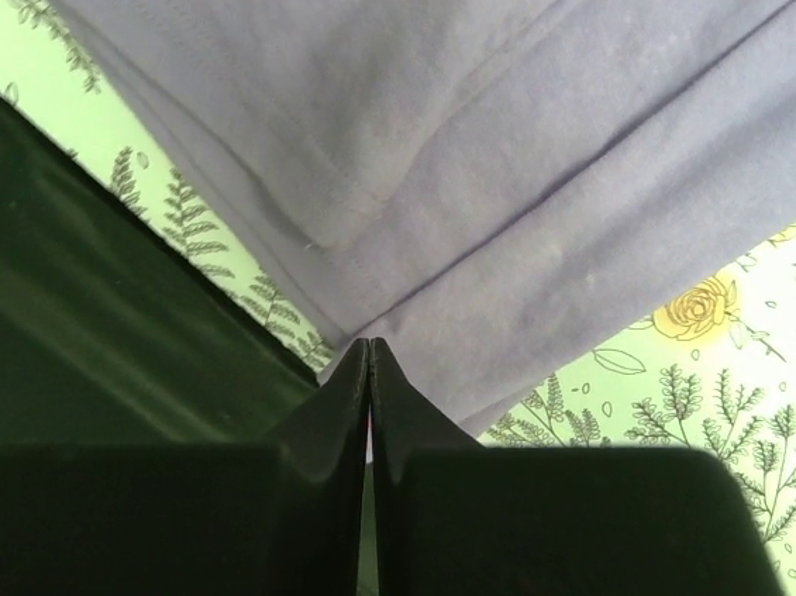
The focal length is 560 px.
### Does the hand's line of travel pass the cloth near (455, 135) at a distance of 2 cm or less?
no

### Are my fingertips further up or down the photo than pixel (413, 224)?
down

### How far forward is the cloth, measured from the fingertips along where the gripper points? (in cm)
about 6.3 cm

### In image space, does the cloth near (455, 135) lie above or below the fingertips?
above

